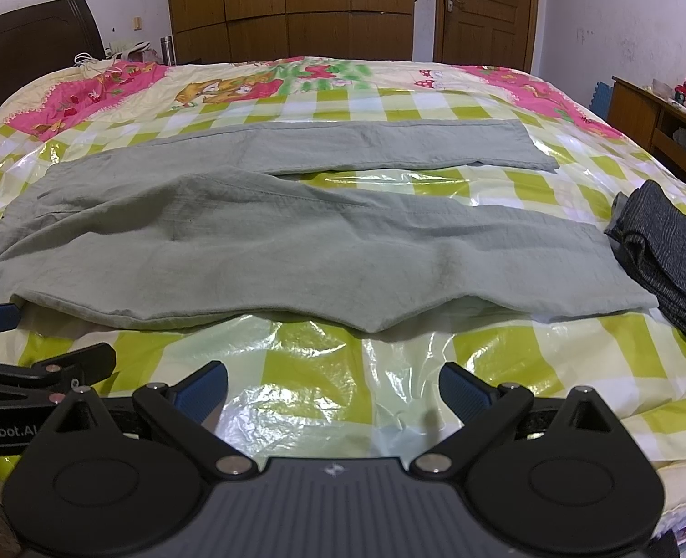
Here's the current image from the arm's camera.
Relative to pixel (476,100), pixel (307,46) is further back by 1365 millimeters.
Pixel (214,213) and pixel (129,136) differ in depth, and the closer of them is pixel (214,213).
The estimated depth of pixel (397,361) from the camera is 182 millimeters.
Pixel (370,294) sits 217 millimeters from the camera.
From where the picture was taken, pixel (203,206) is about 285 millimeters away.
